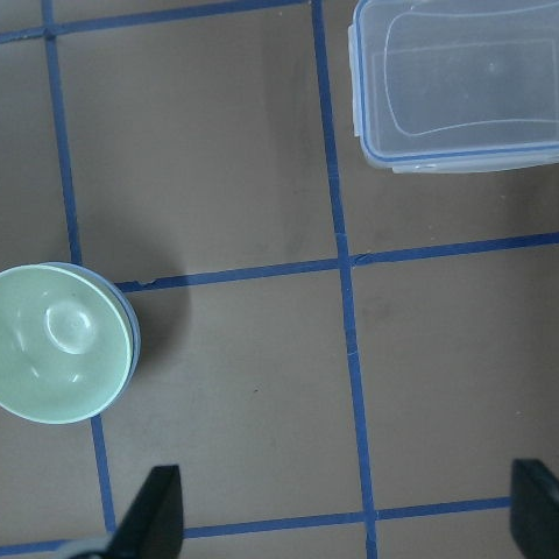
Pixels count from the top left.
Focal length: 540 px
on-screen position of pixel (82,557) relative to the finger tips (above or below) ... below
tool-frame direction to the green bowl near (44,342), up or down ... down
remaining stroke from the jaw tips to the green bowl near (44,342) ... 12.8 inches
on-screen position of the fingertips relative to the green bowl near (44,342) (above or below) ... below
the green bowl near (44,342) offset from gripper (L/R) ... 9.8 inches left
